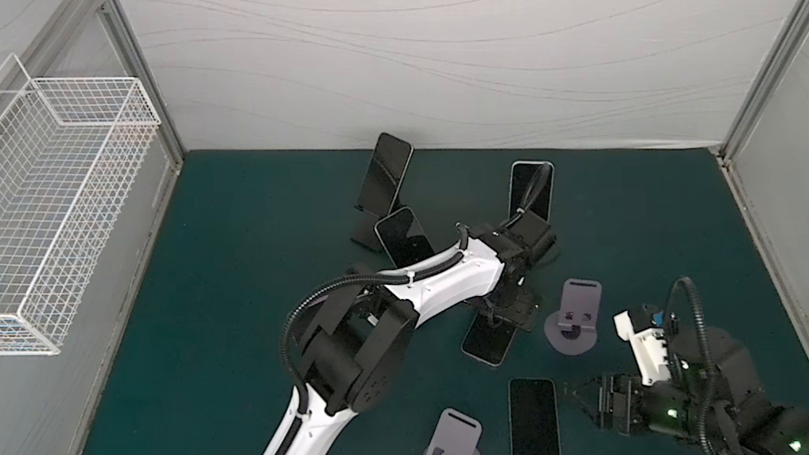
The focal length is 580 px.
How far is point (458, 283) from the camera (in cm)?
66.2
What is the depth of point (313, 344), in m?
0.603
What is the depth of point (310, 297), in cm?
54.0
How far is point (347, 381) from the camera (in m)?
0.577
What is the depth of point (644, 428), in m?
0.679
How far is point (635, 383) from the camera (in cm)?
66.7
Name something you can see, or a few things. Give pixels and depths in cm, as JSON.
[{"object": "phone on black back stand", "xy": [384, 165], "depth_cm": 138.7}, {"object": "purple stand", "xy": [573, 329], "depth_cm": 91.8}]
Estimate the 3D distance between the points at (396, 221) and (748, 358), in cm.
54.2
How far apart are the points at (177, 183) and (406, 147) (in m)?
0.530
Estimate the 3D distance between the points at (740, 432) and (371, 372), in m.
0.363
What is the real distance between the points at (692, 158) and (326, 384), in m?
0.982
